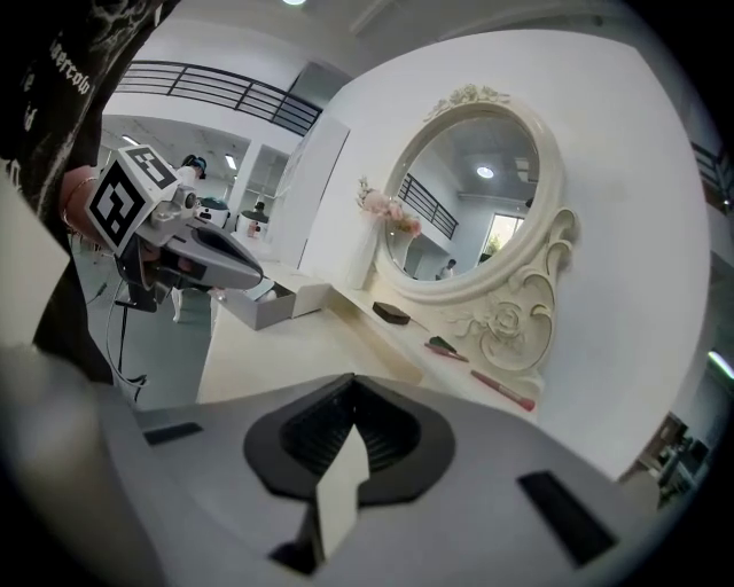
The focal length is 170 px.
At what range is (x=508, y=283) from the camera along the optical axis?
0.256 m

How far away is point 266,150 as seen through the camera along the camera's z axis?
2.400m

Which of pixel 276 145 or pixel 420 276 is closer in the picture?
pixel 420 276

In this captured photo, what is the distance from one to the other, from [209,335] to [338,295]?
4.246 ft

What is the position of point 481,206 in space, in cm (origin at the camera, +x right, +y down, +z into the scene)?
(28.8, -20.3, 33.4)

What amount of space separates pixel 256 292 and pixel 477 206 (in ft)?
1.816

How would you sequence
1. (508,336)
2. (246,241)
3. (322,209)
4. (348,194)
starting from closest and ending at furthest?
(508,336) < (348,194) < (322,209) < (246,241)

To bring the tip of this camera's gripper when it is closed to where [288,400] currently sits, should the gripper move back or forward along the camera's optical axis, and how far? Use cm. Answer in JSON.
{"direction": "back", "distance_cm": 3.5}

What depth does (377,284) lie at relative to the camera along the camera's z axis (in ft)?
1.755

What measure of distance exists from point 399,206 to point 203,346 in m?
1.490

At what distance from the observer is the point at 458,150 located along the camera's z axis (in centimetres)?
38.6

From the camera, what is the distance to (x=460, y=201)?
379 mm

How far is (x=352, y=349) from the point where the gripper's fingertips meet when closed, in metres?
0.279

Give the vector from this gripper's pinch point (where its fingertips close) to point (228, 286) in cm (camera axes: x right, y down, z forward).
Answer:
(-13.0, -6.1, 5.2)

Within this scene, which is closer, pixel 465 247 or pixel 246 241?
pixel 465 247

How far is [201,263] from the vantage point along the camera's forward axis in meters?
0.128

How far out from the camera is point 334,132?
1.008m

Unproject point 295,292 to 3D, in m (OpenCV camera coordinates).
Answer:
(-0.144, -0.001, 0.382)

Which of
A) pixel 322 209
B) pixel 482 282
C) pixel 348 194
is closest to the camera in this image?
pixel 482 282

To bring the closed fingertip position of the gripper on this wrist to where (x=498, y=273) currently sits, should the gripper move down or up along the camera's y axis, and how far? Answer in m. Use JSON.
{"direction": "up", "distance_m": 0.089}

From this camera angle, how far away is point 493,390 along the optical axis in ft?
0.665

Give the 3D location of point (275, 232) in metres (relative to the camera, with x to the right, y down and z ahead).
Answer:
(-0.594, -0.440, 1.142)

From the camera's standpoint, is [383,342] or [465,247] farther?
[383,342]

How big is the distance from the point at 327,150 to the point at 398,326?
4.439 feet

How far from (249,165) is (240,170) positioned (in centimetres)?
17.8

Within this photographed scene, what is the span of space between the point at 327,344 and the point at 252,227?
1.880 m

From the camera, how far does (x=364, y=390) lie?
93mm
